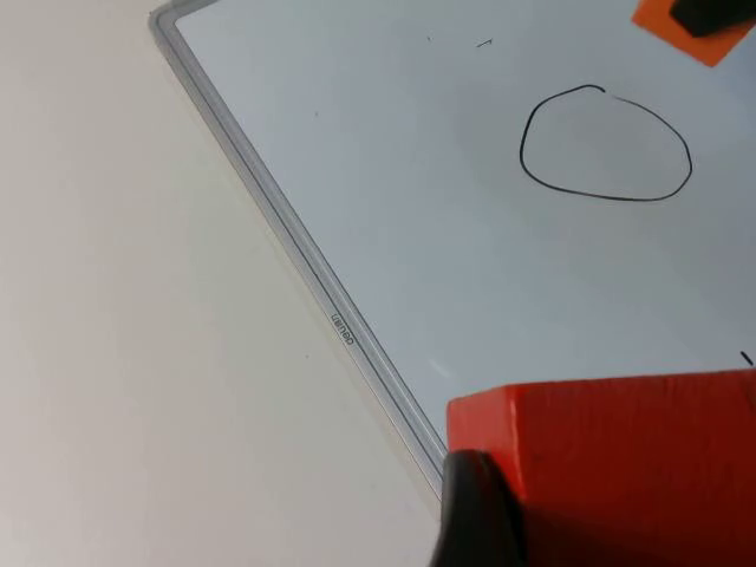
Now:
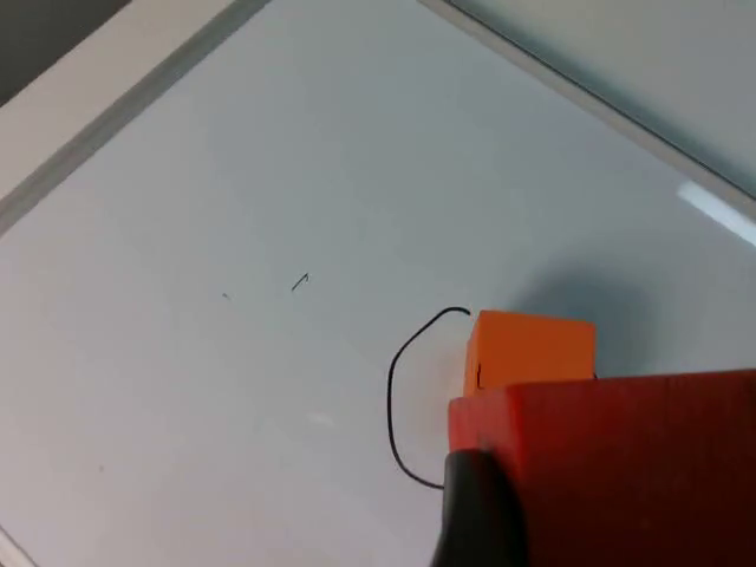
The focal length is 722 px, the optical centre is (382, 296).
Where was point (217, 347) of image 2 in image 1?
[413, 67]
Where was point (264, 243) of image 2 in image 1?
[465, 16]
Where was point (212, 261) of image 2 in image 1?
[424, 17]
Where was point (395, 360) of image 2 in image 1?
[539, 106]
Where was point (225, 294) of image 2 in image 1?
[427, 38]
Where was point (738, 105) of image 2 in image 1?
out of view
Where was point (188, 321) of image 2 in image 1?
[397, 47]
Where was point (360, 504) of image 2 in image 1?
[484, 182]
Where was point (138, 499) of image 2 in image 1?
[332, 136]
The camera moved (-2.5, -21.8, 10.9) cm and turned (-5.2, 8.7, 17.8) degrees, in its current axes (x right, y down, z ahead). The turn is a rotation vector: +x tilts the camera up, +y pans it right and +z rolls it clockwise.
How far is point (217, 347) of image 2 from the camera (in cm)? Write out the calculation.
Same point in image 1: (413, 67)
Lens distortion: small
With the camera's turn undone = (413, 67) rotated by (5.2, -8.7, -17.8) degrees = (218, 9)
Parallax in y = 9 - 347 = -338 px
Pixels from centre = 9 - 296 = -287 px
Depth = (focal length · move down - pixels from centre · move ahead) / parallax = (722 · (-21.8) - (-287) · 10.9) / (-338) = (-15739.6 - (-3128.3)) / (-338) = -12611.3 / (-338) = 37.3 cm
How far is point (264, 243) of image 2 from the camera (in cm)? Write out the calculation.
Same point in image 1: (465, 16)
Lens distortion: small
With the camera's turn undone = (465, 16) rotated by (5.2, -8.7, -17.8) degrees = (254, -58)
Parallax in y = -58 - 243 = -301 px
Pixels from centre = -58 - 296 = -354 px
Depth = (focal length · move down - pixels from centre · move ahead) / parallax = (722 · (-21.8) - (-354) · 10.9) / (-301) = (-15739.6 - (-3858.6)) / (-301) = -11881 / (-301) = 39.5 cm
